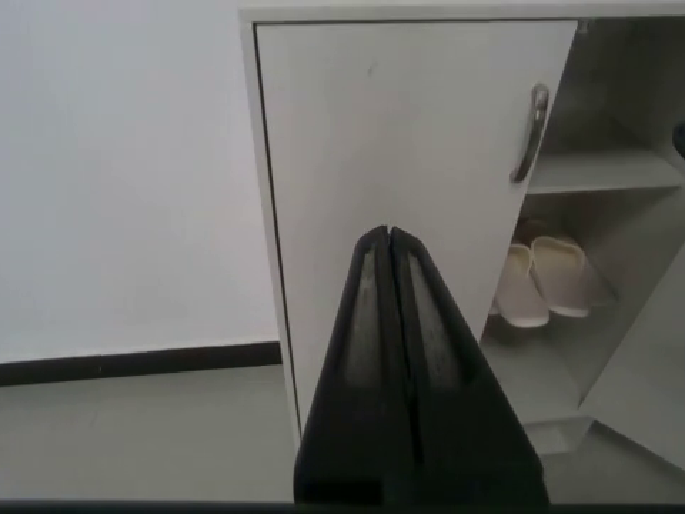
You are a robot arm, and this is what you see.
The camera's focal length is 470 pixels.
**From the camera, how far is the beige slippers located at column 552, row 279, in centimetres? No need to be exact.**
Around 72 cm.

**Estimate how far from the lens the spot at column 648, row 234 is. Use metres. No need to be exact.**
Around 0.62 m.

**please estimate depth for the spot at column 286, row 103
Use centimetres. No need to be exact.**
Somewhere near 36 cm.

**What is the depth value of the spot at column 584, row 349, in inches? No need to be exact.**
Looks like 31 in.

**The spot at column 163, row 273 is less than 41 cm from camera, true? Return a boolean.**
false

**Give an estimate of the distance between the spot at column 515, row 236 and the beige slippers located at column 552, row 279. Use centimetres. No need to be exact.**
Around 9 cm, point to point.

